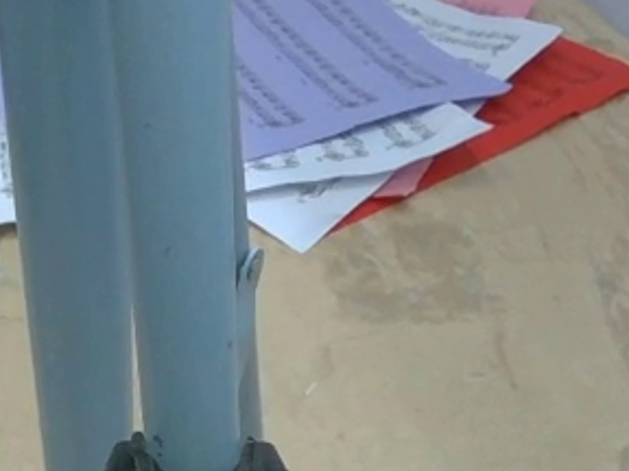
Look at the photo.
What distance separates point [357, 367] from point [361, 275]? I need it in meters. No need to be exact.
Approximately 0.06 m.

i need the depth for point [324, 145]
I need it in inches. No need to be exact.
It's 21 in away.

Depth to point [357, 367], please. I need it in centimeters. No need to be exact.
Close to 42 cm.

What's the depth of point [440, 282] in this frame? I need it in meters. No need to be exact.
That's 0.47 m.

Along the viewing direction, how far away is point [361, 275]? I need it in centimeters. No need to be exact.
About 46 cm from the camera.

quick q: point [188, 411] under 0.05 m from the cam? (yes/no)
no

